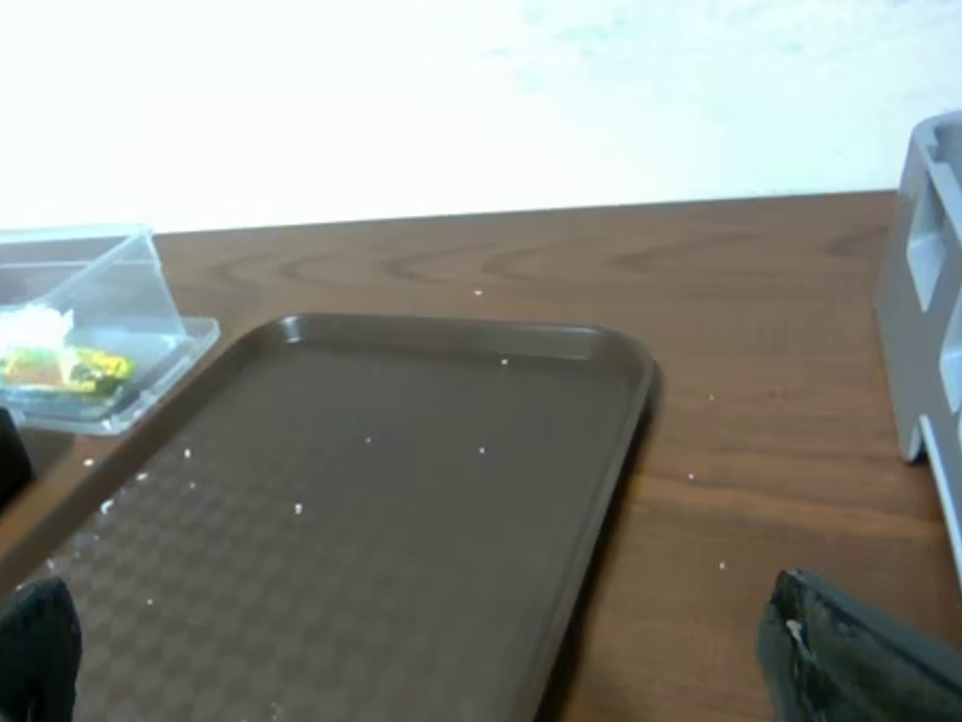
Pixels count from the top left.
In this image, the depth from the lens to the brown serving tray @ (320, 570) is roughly thirty-three centimetres.
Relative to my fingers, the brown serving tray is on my left.
